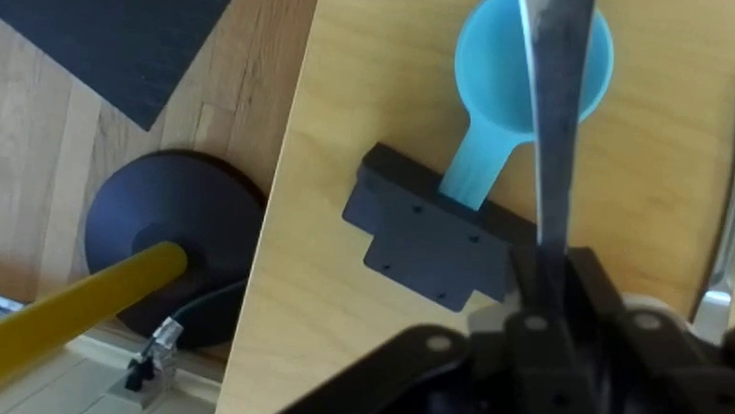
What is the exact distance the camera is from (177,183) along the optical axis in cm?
121.2

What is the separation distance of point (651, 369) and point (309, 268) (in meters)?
0.295

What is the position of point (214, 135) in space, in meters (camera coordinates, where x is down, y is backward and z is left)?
(-0.122, -1.218, 0.259)

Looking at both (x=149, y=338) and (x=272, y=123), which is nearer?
(x=272, y=123)

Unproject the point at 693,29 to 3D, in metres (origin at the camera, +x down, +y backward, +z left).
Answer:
(-0.087, -0.328, -0.160)

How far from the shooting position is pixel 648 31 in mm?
332

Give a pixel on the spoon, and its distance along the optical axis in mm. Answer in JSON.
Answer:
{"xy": [559, 57], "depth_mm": 159}

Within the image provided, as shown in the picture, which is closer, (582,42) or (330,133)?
(582,42)

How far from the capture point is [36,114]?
128.4 centimetres

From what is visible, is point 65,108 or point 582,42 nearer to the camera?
point 582,42

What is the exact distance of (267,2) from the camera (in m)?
1.145

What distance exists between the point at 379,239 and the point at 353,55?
10.0cm

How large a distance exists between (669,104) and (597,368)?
0.809 feet

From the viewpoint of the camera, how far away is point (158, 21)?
119.2cm

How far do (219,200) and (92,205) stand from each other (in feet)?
0.781

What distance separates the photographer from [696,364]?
106 millimetres

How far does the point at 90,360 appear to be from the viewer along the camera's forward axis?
4.159 ft

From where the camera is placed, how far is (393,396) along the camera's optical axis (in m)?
0.104
